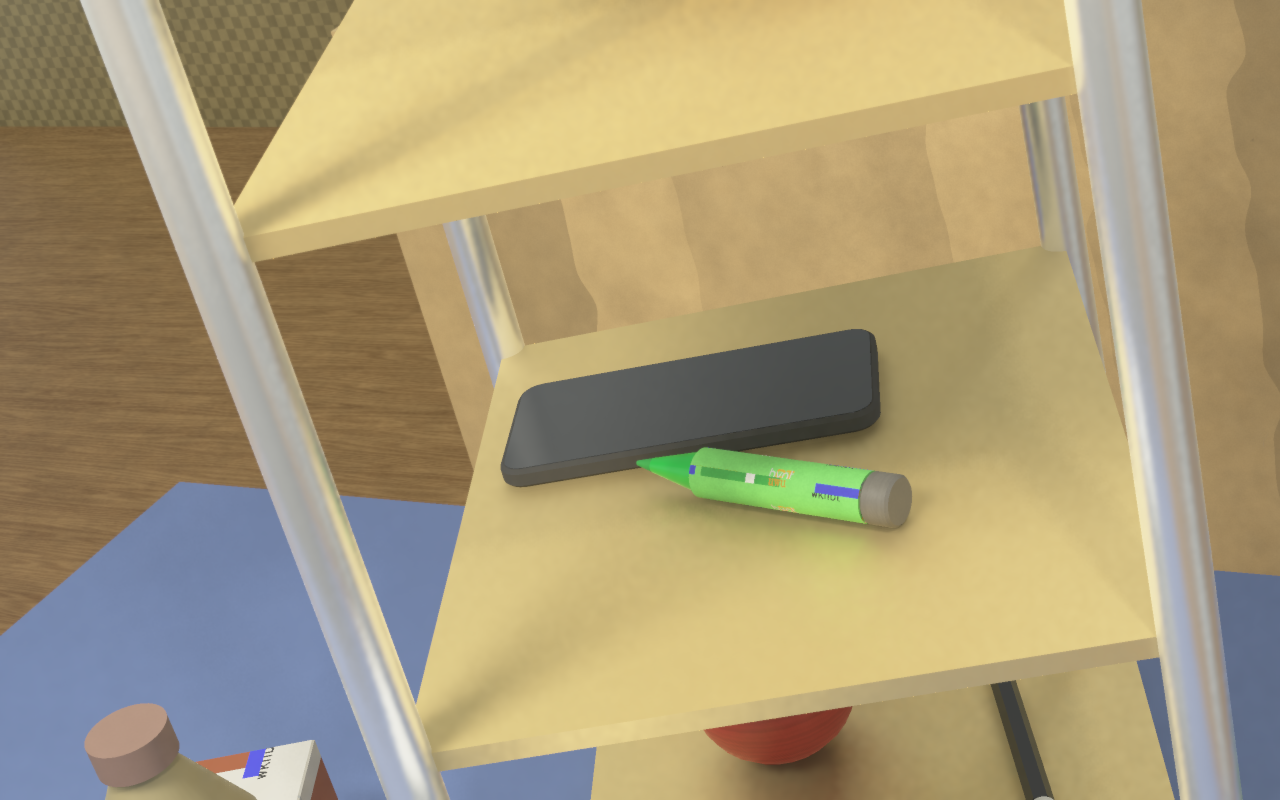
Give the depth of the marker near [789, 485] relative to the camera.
Seen from the camera, the marker near [789, 485] lies at a depth of 26.9 inches.
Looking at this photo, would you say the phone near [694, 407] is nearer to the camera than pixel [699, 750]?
yes
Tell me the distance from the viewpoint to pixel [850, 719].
Along the camera's viewing axis, pixel [850, 719] is 34.6 inches out.
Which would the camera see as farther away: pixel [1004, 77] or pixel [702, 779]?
Of pixel [1004, 77] and pixel [702, 779], the one sitting further away is pixel [702, 779].
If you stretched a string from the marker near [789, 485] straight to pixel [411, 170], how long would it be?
Going straight from the marker near [789, 485] to pixel [411, 170] covers 7.7 inches.
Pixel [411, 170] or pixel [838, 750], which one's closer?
For pixel [838, 750] versus pixel [411, 170], closer to the camera is pixel [411, 170].
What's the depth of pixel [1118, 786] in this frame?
Relative to the camera, pixel [1118, 786] sits at a depth of 31.5 inches.
